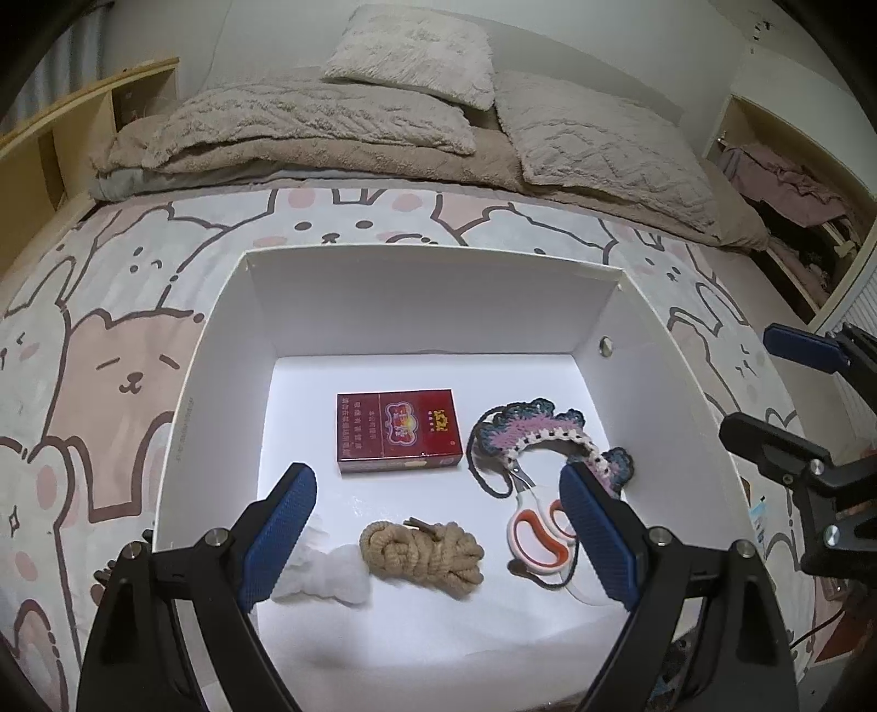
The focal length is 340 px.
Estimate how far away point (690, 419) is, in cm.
18.4
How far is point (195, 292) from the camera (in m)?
0.31
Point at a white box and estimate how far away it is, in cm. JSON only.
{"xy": [302, 325], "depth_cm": 25.5}
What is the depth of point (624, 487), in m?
0.25
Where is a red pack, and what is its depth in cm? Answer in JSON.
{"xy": [409, 429], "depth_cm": 23.6}
